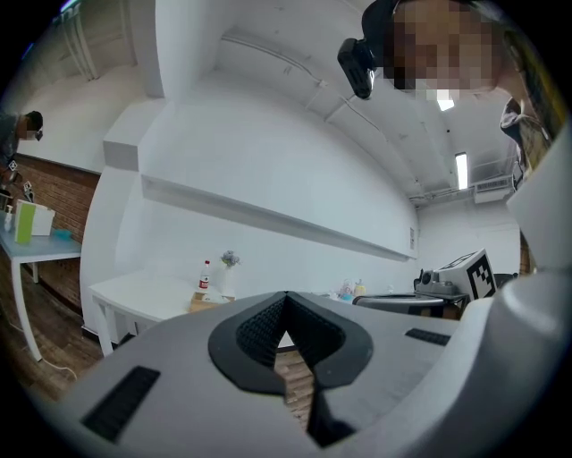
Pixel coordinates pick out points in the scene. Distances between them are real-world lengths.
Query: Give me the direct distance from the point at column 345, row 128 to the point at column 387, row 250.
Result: roughly 222.6 centimeters
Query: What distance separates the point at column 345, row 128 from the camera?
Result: About 184.1 centimeters.
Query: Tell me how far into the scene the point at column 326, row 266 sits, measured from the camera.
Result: Close to 151.1 centimeters.
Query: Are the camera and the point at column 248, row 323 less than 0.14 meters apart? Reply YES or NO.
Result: YES
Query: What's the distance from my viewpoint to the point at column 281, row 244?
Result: I'd say 129.7 centimeters.
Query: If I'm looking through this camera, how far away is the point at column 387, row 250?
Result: Maybe 207.9 centimeters.
